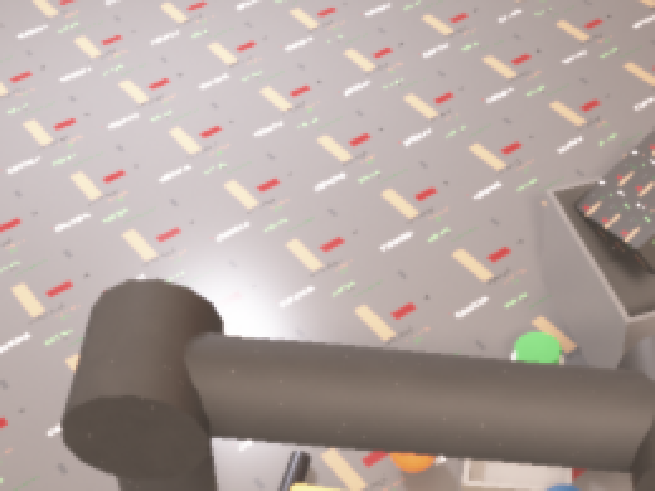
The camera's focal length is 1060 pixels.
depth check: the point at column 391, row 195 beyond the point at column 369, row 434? Yes
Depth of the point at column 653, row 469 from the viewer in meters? Approximately 0.74 m
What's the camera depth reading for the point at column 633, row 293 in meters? Approximately 1.50 m
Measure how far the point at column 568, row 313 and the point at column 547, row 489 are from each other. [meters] Approximately 0.32 m
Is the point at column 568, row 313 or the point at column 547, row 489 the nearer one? The point at column 547, row 489
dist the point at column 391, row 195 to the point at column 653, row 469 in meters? Approximately 1.01 m
